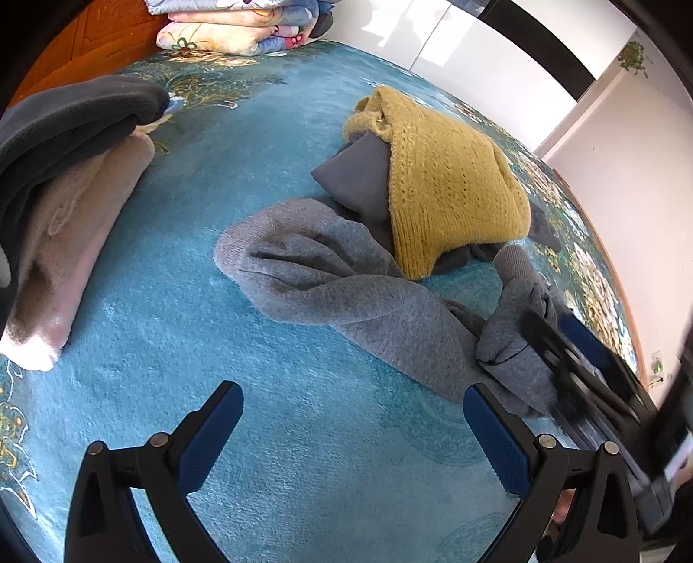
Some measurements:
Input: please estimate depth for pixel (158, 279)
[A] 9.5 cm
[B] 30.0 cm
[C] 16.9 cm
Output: [C] 16.9 cm
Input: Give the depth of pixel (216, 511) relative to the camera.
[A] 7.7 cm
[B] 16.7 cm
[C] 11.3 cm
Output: [C] 11.3 cm
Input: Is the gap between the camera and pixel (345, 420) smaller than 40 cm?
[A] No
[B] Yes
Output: [B] Yes
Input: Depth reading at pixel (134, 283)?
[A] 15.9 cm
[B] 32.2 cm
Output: [A] 15.9 cm
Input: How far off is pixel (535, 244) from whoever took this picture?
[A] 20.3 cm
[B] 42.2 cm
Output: [B] 42.2 cm
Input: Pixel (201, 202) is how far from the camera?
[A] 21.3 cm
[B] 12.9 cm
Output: [A] 21.3 cm
